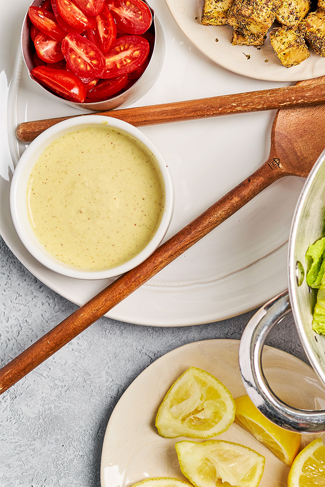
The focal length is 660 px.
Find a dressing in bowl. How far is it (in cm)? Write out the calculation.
Pixel: (92, 197)
Edges: (41, 261), (143, 134)
Span in the image = sqrt((143 - 41)**2 + (261 - 134)**2) = 163 px
Physical span ~ 9.4 cm
Depth = focal length * physical span / span in the image = 660 * 9.4 / 163 = 38.1 cm
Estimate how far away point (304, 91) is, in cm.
37.1
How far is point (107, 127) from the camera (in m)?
0.376
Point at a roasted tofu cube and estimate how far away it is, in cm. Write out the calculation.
Pixel: (289, 46)
Edges: (276, 28), (300, 62)
Span in the image = sqrt((300 - 276)**2 + (62 - 28)**2) = 42 px
Physical span ~ 2.3 cm
Depth = focal length * physical span / span in the image = 660 * 2.3 / 42 = 36.1 cm
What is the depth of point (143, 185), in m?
0.378
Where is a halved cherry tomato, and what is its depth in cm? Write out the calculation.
Pixel: (60, 82)
Edges: (33, 68), (85, 95)
Span in the image = sqrt((85 - 33)**2 + (95 - 68)**2) = 59 px
Physical span ~ 3.3 cm
Depth = focal length * physical span / span in the image = 660 * 3.3 / 59 = 36.9 cm
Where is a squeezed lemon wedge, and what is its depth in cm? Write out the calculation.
Pixel: (196, 407)
Edges: (156, 424), (230, 393)
Span in the image = sqrt((230 - 156)**2 + (424 - 393)**2) = 80 px
Physical span ~ 5.0 cm
Depth = focal length * physical span / span in the image = 660 * 5.0 / 80 = 41.2 cm
